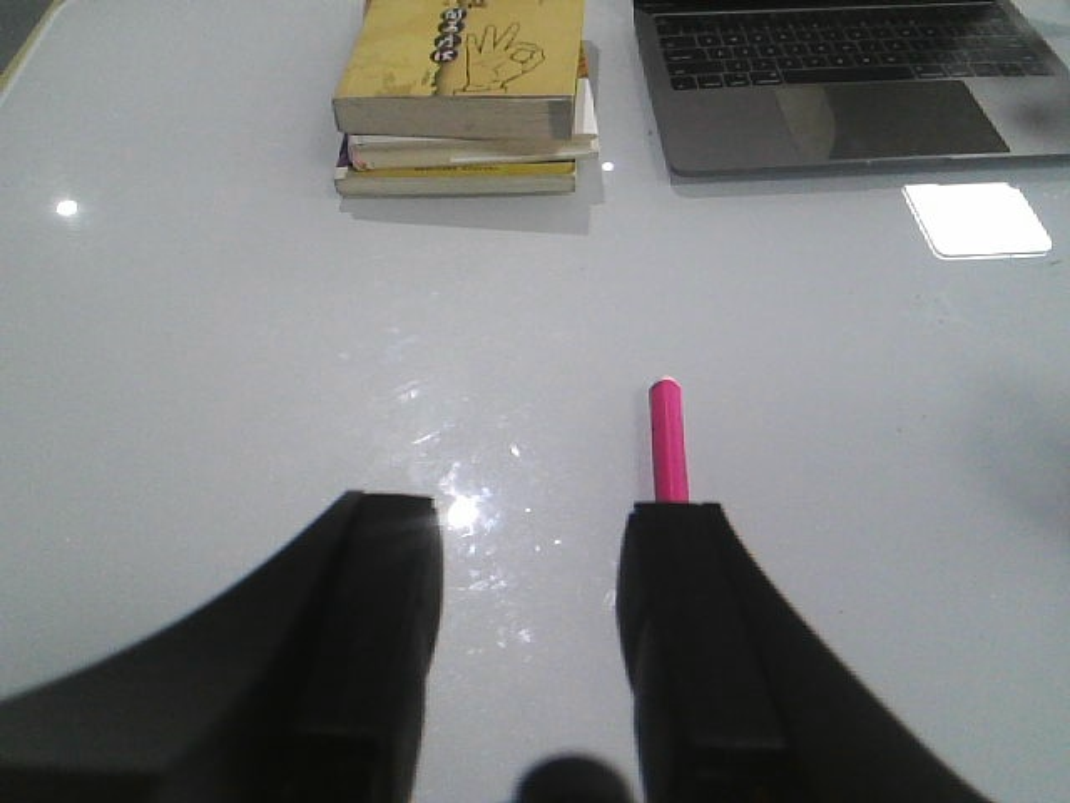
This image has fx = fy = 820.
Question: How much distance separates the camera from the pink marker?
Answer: about 37.4 centimetres

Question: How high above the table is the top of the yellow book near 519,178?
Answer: about 1.6 centimetres

